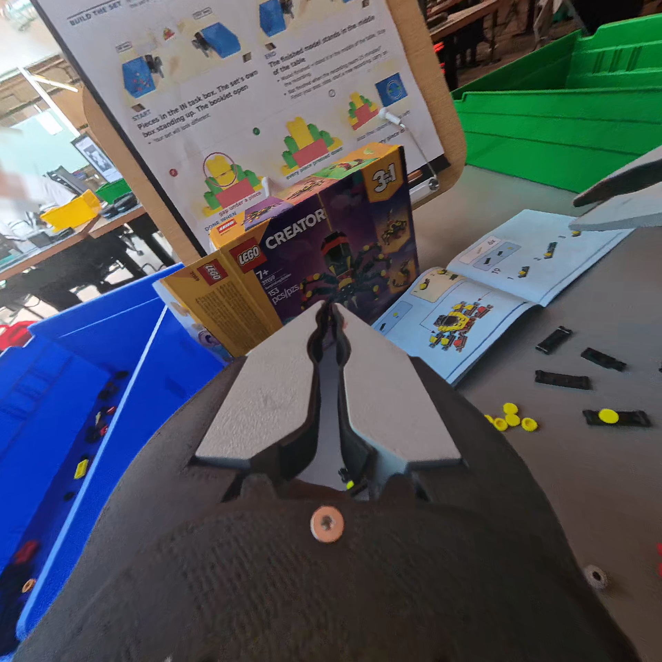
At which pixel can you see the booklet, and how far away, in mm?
(483, 293), 243 mm

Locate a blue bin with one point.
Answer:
(89,394)

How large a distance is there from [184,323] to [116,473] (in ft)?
0.360

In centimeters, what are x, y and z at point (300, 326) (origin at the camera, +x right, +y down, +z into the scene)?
(-1.2, -0.2, 11.1)

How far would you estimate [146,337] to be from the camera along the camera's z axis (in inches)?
13.78

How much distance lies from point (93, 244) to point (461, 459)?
1993 millimetres

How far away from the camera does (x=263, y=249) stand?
20.3 cm

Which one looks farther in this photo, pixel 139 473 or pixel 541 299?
pixel 541 299

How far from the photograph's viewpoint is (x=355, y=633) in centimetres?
3.9

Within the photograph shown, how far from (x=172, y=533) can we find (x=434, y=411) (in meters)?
0.064

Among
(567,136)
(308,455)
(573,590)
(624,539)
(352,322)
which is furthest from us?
(567,136)

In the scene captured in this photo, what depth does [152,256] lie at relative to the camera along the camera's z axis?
123.10 inches

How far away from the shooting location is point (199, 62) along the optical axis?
0.247 m

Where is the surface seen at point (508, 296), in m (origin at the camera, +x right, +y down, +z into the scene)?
(0.151, -0.030, 0.236)

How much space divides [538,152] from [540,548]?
44.3 centimetres

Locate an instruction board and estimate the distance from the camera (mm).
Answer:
(250, 89), 260 mm

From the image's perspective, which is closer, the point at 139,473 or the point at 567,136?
the point at 139,473

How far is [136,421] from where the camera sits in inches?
6.95

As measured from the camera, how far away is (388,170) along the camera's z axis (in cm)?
21.2

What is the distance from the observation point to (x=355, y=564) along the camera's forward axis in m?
0.045
